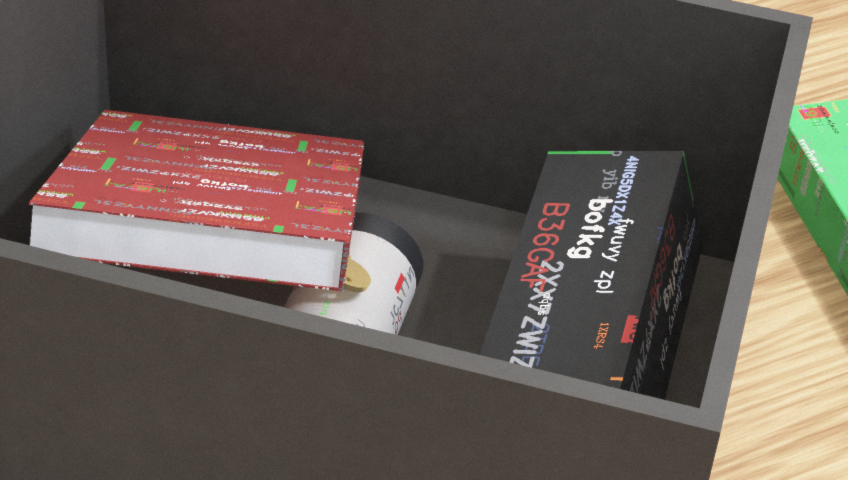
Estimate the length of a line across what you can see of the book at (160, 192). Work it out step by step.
Physical span ~ 14.6 cm
Opposite edges: (48, 179), (353, 216)
Apparent span = sqrt((353 - 48)**2 + (216 - 179)**2) = 307 px
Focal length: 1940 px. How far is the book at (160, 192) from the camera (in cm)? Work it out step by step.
Depth = focal length * physical span / apparent span = 1940 * 14.6 / 307 = 92.3 cm
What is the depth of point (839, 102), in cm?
115.7
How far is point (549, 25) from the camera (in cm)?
103.2
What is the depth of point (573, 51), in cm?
103.9
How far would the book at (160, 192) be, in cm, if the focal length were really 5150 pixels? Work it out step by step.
Depth = focal length * physical span / apparent span = 5150 * 14.6 / 307 = 244.9 cm
